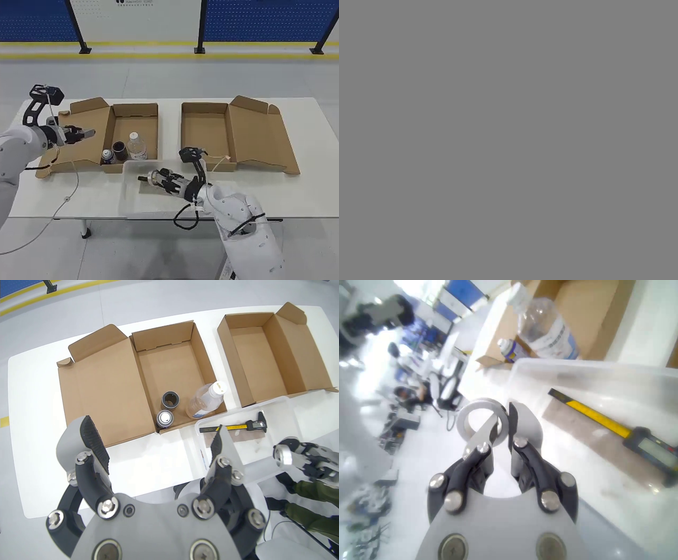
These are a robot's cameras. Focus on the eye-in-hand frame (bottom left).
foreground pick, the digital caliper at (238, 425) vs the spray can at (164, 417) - The spray can
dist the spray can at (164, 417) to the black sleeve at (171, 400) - 9 centimetres
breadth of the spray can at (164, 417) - 5 centimetres
